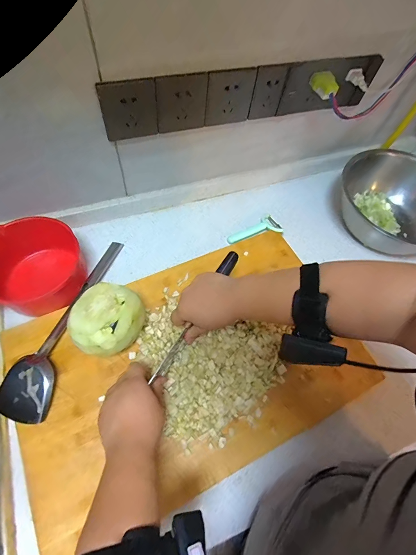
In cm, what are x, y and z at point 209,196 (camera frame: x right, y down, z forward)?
(0.2, -19.2, 70.4)

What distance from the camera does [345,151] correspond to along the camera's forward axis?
0.781 m

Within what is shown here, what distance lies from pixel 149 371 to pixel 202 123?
0.442m

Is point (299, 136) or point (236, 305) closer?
point (236, 305)

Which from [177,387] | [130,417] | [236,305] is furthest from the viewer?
[177,387]

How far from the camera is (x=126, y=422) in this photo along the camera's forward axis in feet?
1.085

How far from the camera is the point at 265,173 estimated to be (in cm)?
72.4

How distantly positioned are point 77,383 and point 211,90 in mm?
525

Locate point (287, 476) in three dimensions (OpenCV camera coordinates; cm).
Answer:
(12.2, 30.4, 45.3)

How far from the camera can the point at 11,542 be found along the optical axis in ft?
1.257

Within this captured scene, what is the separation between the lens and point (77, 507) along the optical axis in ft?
1.290

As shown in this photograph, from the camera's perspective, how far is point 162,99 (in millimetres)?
474

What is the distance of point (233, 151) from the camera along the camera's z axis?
0.639 meters

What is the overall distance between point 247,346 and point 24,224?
45.2 centimetres

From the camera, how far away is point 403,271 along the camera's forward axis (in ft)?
0.948

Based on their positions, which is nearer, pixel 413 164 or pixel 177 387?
pixel 177 387

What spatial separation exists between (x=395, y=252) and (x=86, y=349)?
631mm

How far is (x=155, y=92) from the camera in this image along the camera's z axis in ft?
1.510

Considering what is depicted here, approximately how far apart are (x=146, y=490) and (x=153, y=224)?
1.630 ft

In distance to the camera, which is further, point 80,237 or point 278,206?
point 278,206

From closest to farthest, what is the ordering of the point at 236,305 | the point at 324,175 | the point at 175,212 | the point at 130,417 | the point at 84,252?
the point at 130,417
the point at 236,305
the point at 84,252
the point at 175,212
the point at 324,175

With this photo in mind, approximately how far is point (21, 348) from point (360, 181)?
0.816 m

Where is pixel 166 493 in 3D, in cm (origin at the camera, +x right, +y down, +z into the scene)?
(-5.7, 29.6, 40.6)
